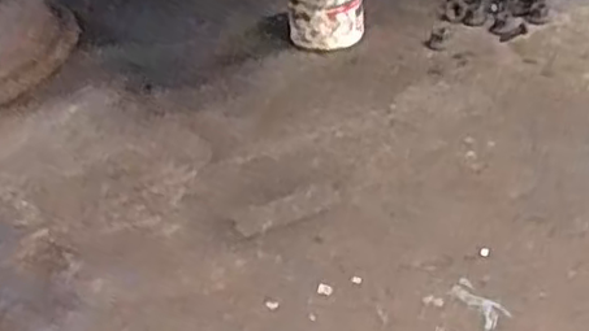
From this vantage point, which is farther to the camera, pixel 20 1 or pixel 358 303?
pixel 20 1

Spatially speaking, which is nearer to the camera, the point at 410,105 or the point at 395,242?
the point at 395,242

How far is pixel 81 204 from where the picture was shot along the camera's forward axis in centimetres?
142.2

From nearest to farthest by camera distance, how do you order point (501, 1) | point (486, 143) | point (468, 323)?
point (468, 323)
point (486, 143)
point (501, 1)

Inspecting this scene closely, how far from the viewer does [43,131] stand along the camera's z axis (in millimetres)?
1655

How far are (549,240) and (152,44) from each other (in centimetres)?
109.6

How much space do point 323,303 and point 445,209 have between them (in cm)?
28.2

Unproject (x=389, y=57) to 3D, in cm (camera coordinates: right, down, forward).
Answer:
(20.0, -22.7, 169.5)

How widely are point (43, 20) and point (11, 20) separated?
3.78 inches

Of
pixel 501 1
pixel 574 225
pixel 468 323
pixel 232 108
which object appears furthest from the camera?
pixel 501 1

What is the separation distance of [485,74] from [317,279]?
0.65m

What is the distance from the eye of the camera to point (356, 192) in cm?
136.7

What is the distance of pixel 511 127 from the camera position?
1.46m

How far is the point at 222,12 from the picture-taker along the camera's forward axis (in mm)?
2042

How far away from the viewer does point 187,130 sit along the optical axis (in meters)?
1.57

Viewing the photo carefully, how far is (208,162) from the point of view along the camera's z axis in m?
1.47

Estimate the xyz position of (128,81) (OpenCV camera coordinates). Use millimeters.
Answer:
(-361, -183, 1781)

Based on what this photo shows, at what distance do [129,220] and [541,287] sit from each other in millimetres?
680

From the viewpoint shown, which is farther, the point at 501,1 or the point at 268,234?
the point at 501,1

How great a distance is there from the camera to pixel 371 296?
115.0cm

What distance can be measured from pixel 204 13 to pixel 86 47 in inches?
12.02

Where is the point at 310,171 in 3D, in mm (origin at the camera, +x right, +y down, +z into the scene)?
(28, 12, 1429)

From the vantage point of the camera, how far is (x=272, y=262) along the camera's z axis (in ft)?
4.06
